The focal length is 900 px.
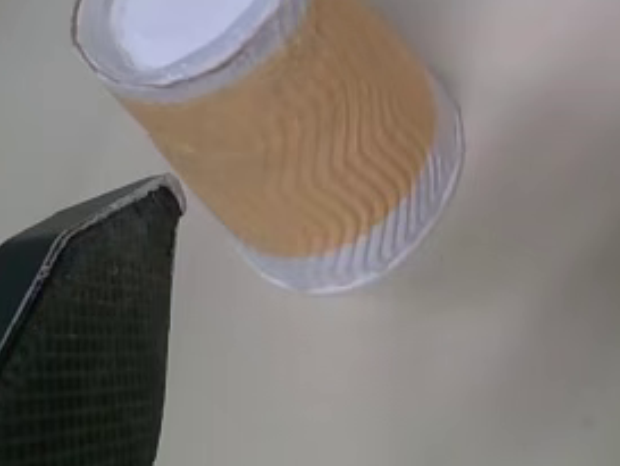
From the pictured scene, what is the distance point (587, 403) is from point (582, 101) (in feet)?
0.252

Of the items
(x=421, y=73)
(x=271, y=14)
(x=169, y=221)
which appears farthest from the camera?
(x=421, y=73)

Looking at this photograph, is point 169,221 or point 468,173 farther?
point 468,173

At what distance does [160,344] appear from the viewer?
0.097 meters

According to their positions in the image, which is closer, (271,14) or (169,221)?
(169,221)

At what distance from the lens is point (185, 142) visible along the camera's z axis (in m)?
0.186

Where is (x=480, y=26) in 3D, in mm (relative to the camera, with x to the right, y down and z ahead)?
(48, -58, 243)

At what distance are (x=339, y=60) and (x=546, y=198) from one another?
0.066 meters

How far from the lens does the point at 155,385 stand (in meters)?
0.094

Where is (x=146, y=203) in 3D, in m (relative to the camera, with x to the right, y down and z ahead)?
(-0.017, -0.003, 0.098)

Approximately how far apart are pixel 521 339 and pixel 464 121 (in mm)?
61

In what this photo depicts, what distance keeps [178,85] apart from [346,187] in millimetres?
49

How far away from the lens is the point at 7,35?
0.324m

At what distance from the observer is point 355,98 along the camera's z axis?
0.194 meters

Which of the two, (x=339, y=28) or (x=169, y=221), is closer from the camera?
(x=169, y=221)

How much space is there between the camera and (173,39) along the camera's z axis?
0.178m

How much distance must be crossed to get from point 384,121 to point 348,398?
64mm

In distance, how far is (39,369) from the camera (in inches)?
2.89

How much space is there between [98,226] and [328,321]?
13.9 centimetres

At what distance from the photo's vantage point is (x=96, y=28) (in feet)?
0.616

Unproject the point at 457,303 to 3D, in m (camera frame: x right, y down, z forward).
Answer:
(0.035, 0.016, 0.213)

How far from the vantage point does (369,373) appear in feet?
0.698

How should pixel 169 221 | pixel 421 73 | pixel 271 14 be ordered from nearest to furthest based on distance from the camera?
1. pixel 169 221
2. pixel 271 14
3. pixel 421 73
